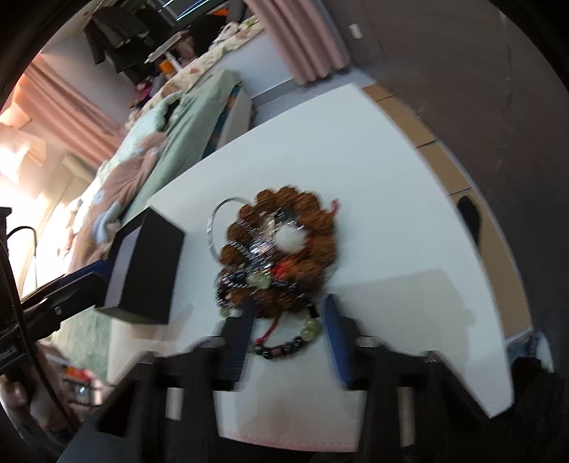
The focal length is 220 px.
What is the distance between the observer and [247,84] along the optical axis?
53.16 inches

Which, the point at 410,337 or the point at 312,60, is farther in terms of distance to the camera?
the point at 312,60

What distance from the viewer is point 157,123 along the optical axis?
695mm

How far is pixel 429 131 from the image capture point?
660 mm

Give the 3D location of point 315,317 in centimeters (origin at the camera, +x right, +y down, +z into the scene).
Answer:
(1.6, 4.2, 12.2)

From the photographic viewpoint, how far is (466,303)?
0.083m

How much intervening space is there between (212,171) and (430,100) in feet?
2.552

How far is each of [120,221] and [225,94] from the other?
37.02 inches

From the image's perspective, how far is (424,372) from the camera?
0.061m

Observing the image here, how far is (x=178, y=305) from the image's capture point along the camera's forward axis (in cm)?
19.5

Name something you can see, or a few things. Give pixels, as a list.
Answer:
- brown seed-bead bracelet (320, 248)

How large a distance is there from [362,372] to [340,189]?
130 millimetres

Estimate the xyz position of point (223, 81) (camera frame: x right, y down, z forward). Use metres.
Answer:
(-0.382, -0.961, 0.989)

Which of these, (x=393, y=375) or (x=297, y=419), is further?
(x=297, y=419)

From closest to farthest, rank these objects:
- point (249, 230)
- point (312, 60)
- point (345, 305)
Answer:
point (345, 305), point (249, 230), point (312, 60)

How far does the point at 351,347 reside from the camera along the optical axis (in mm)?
80

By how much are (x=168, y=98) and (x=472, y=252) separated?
3.969ft

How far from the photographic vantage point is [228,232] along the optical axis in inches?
6.54
